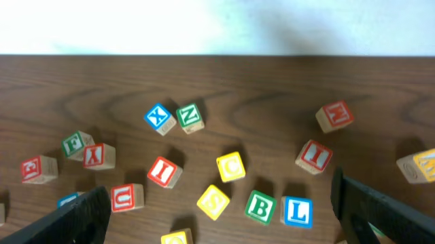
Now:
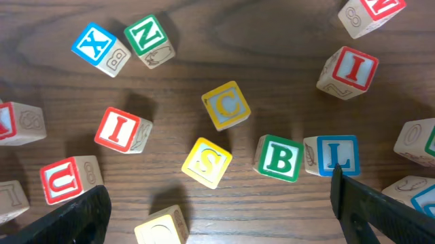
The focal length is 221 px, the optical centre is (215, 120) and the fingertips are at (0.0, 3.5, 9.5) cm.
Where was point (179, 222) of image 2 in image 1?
[189, 239]
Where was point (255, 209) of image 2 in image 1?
[241, 241]
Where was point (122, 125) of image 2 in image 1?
[165, 168]
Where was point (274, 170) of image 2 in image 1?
[255, 214]
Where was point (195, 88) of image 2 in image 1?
[214, 151]
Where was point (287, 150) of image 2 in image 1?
[265, 202]
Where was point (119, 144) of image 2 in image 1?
[161, 181]
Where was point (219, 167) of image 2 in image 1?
[220, 207]
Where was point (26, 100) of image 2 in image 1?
[108, 142]
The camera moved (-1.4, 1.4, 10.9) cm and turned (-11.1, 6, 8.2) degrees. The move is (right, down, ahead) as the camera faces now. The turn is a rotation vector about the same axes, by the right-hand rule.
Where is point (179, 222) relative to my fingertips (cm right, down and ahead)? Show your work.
Match in image 1: (189, 239)
Lens distortion: small
Without the rotation = (189, 239) rotated by (11.1, -6, -8.2) degrees = (182, 194)
Parallax in y = 194 - 222 = -28 px
Pixels from centre = 194 - 120 = 74 px
Depth = (focal length · move down - pixels from centre · move ahead) / parallax = (221 · 1.4 - 74 · 10.9) / (-28) = (309.4 - 806.6) / (-28) = -497.2 / (-28) = 17.8 cm
Right of the camera = (x - centre x) · depth / focal length = (179 - 215) · 17.8 / 221 = -2.9 cm
Down from the camera = (y - centre y) · depth / focal length = (222 - 120) · 17.8 / 221 = 8.2 cm
Offset = (right, down, depth) - fingertips = (-2.9, 8.2, 17.8) - (0.0, 3.5, 9.5) = (-2.9, 4.7, 8.3) cm
Between the fingers? no
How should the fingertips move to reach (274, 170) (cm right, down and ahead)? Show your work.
Match in image 1: (255, 214)
Lens distortion: small
Without the rotation = (255, 214) rotated by (11.1, -6, -8.2) degrees = (239, 161)
Parallax in x = 239 - 274 = -35 px
Pixels from centre = 239 - 215 = 24 px
Depth = (focal length · move right - pixels from centre · move ahead) / parallax = (221 · (-1.4) - 24 · 10.9) / (-35) = (-309.4 - 261.6) / (-35) = -571 / (-35) = 16.3 cm
Right of the camera = (x - centre x) · depth / focal length = (274 - 215) · 16.3 / 221 = 4.4 cm
Down from the camera = (y - centre y) · depth / focal length = (170 - 120) · 16.3 / 221 = 3.7 cm
Offset = (right, down, depth) - fingertips = (4.4, 3.7, 16.3) - (0.0, 3.5, 9.5) = (4.4, 0.2, 6.8) cm
Between the fingers? no
